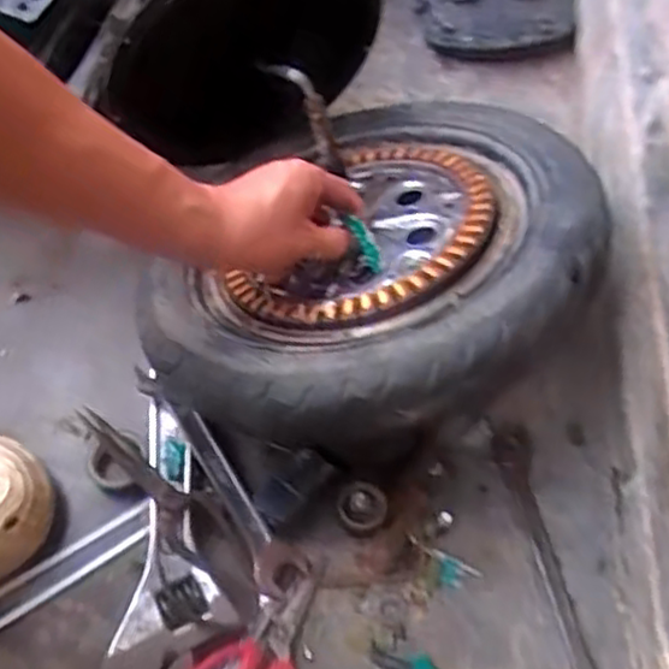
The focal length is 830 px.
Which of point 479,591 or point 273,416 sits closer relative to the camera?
point 273,416

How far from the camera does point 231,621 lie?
0.58 m

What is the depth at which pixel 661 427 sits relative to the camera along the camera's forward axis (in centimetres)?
56.6

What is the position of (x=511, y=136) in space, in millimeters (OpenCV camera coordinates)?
(140, -156, 666)

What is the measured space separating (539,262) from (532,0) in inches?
19.33

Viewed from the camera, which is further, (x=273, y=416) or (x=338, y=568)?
(x=338, y=568)

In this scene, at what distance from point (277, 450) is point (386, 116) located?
30.7 cm

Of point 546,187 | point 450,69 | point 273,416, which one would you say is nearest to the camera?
point 273,416

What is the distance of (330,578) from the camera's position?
2.026 feet

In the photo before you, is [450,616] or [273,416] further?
[450,616]

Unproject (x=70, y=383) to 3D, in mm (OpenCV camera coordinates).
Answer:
(-224, 41, 698)

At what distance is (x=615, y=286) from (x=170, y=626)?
0.42m

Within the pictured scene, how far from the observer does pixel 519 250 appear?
558mm

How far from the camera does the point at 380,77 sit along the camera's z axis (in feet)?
2.93

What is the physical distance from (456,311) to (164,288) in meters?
0.23

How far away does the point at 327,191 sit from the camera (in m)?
0.59

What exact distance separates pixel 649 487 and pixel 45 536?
44.2cm

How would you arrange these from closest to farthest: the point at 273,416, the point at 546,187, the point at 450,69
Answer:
the point at 273,416 → the point at 546,187 → the point at 450,69

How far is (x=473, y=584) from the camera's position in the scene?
2.024 feet

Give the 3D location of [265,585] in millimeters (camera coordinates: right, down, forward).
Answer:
(-50, 182, 597)

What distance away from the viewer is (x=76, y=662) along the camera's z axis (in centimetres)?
58.4

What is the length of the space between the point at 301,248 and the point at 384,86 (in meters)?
0.41

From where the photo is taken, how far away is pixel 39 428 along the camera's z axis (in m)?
0.68
